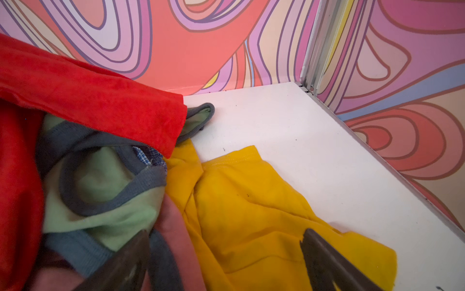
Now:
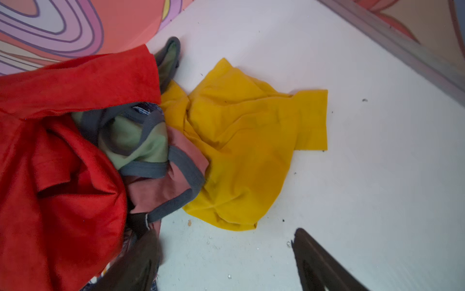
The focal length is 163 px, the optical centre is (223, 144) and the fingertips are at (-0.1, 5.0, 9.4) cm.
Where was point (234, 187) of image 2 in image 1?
out of view
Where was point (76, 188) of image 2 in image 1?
out of view
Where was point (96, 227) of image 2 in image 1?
out of view
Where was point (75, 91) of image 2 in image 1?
[75, 94]
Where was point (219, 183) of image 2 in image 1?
out of view
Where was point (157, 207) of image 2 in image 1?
out of view
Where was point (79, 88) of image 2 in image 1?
[83, 93]
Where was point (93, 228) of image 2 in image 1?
out of view
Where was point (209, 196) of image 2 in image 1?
out of view
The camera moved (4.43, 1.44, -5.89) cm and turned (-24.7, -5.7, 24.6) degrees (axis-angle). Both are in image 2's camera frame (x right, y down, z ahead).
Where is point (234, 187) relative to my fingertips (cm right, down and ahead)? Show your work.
In image 1: out of view, so can't triangulate
Depth ~ 17.8 cm
Right of the camera ~ 1.2 cm
Down from the camera ~ 4.4 cm
Offset = (right, down, depth) - fingertips = (1.2, 4.4, 17.8) - (-0.1, 5.0, 9.4) = (1.3, -0.6, 8.4) cm
Between the fingers? no
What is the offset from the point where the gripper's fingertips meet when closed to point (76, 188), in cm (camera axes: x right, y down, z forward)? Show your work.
In image 1: out of view, so can't triangulate
Depth ~ 17.0 cm
Right of the camera ~ -15.3 cm
Down from the camera ~ 4.3 cm
Offset = (right, down, depth) - fingertips = (-15.3, 4.3, 17.0) - (-0.1, 5.0, 9.4) = (-15.2, -0.7, 7.6) cm
Between the fingers? no
